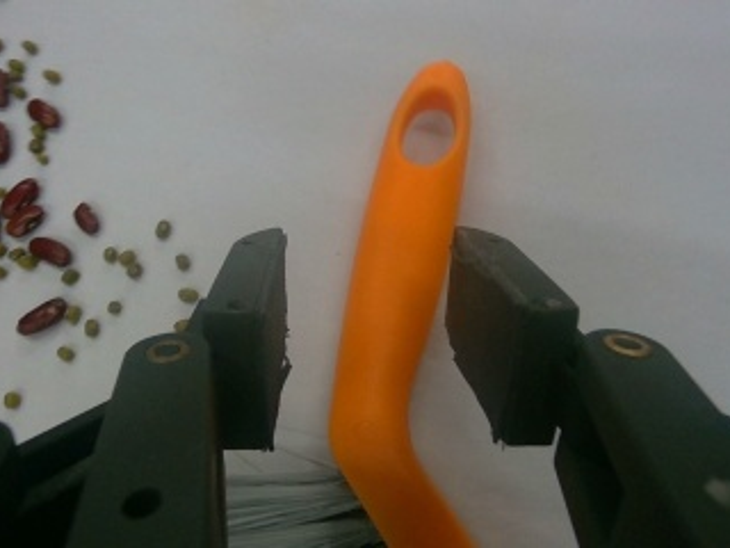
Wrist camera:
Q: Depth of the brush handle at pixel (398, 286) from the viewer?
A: It's 12.6 cm away.
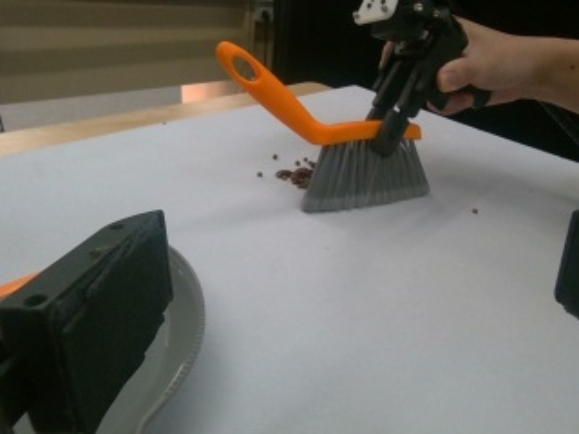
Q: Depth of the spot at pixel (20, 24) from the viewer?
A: It's 129.7 cm away.
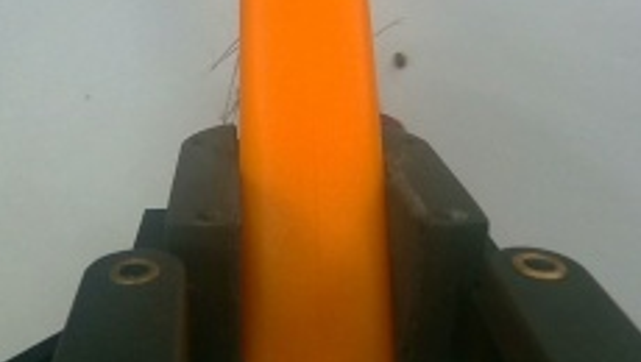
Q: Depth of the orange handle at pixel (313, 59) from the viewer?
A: It's 8.2 cm away.
